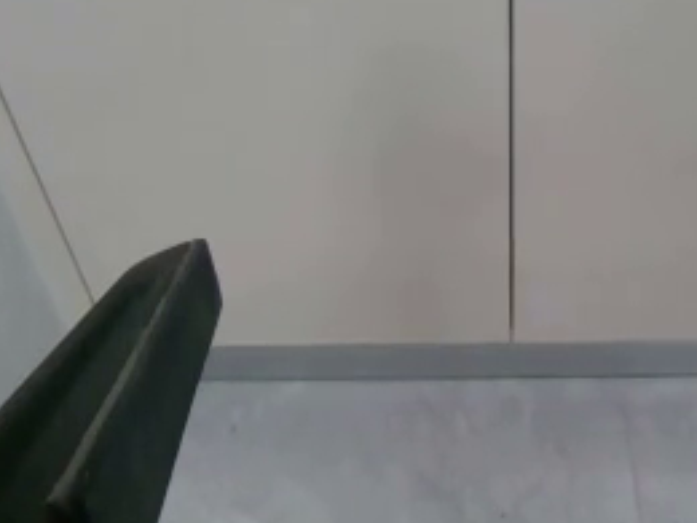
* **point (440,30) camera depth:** 25 inches.
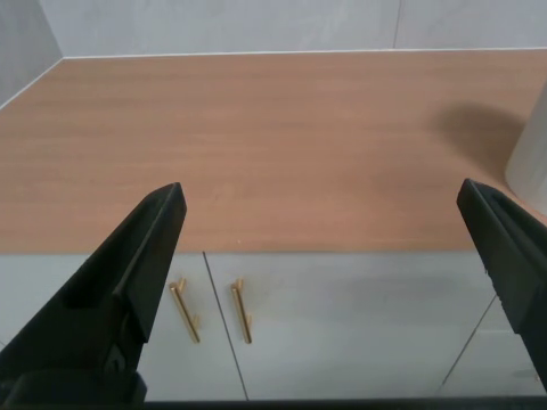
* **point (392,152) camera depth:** 21 inches.
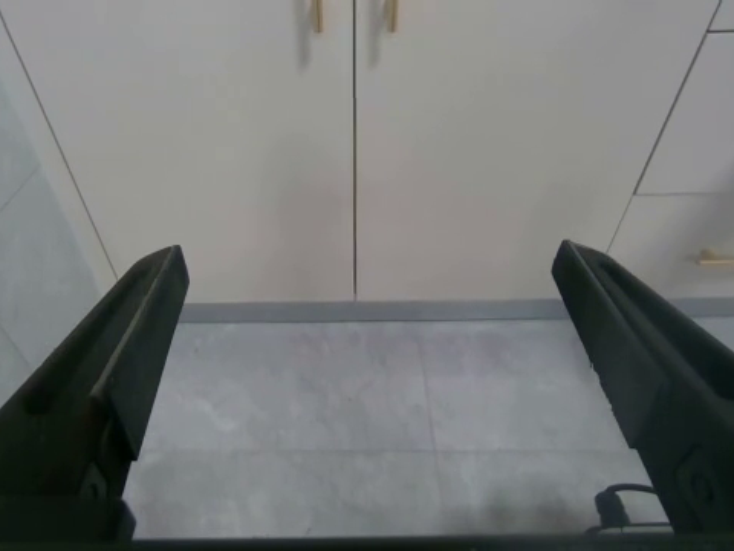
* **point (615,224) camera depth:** 31 inches.
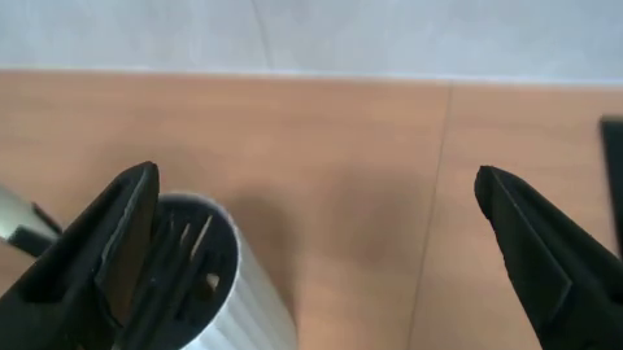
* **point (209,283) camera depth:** 12 inches.
